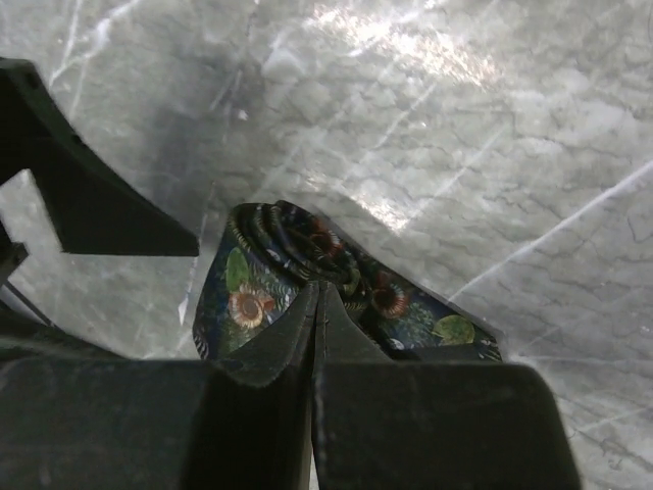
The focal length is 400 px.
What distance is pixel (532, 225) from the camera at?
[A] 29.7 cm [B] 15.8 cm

B

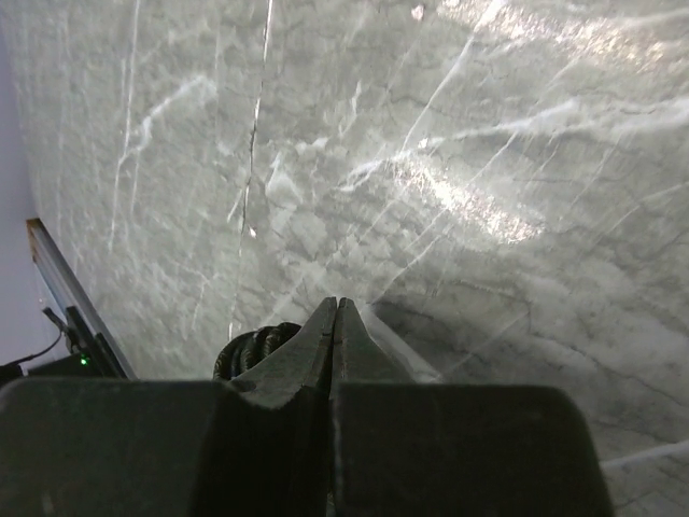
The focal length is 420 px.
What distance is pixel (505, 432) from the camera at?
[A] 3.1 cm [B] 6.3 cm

A

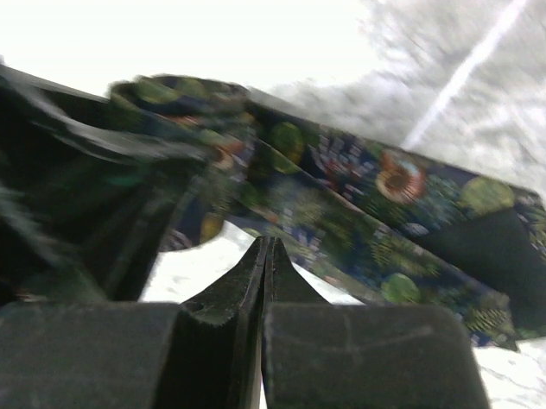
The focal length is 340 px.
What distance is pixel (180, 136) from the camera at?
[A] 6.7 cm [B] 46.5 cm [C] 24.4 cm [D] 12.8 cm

D

